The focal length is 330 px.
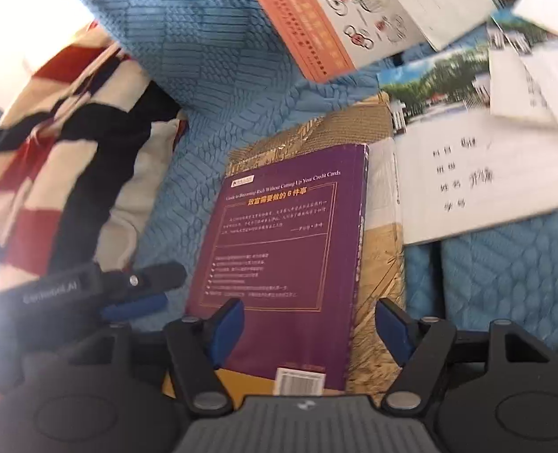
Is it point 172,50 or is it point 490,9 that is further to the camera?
point 172,50

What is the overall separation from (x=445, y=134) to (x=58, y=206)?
16.68 inches

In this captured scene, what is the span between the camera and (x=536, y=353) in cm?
6.0

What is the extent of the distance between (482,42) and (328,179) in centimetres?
20.2

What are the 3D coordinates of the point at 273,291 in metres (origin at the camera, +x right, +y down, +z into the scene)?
(-0.004, 0.043, 0.217)

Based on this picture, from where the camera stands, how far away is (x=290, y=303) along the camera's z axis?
8.08 inches

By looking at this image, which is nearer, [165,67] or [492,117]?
[492,117]

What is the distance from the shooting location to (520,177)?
16.3 cm

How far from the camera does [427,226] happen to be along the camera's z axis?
0.19m

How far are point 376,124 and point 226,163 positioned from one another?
0.19 metres

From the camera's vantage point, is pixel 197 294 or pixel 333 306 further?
pixel 197 294

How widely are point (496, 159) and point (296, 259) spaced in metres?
0.15

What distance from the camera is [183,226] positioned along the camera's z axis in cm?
35.7

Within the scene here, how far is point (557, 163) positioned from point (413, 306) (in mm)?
131

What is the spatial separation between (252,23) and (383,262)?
36.0 cm

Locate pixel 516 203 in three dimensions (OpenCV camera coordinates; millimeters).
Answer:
(140, -14, 159)

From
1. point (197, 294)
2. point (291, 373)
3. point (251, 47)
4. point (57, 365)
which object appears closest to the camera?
point (57, 365)

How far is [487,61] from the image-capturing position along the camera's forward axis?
21.4cm

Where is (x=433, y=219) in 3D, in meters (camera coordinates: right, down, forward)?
(0.096, -0.005, 0.190)

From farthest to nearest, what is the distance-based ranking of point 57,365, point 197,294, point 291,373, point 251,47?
1. point 251,47
2. point 197,294
3. point 291,373
4. point 57,365

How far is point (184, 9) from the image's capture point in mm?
366

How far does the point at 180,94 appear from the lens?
48.3cm

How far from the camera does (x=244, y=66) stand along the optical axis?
43.3cm
